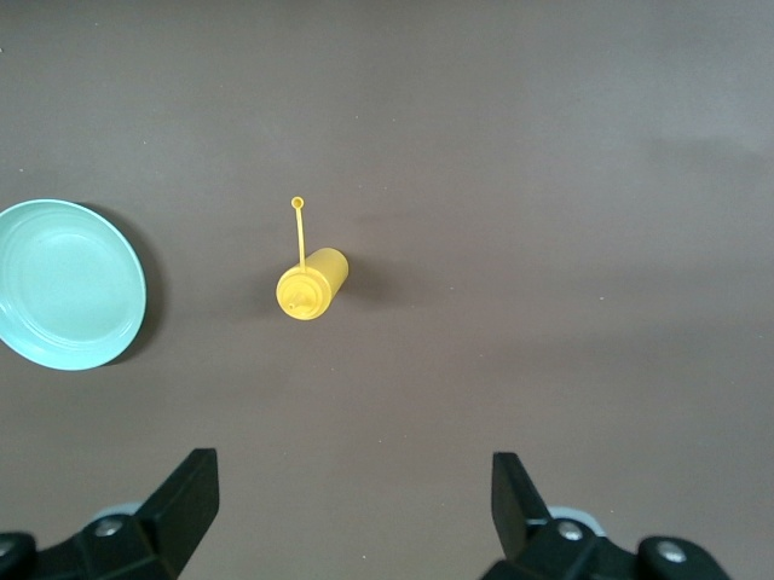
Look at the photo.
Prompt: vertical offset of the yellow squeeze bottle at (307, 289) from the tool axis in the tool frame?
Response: Up: 3.5 centimeters

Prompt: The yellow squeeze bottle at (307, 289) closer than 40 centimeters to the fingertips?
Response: Yep

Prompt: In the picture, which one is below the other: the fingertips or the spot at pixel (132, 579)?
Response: The spot at pixel (132, 579)

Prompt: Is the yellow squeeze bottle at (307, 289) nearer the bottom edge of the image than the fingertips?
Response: Nope

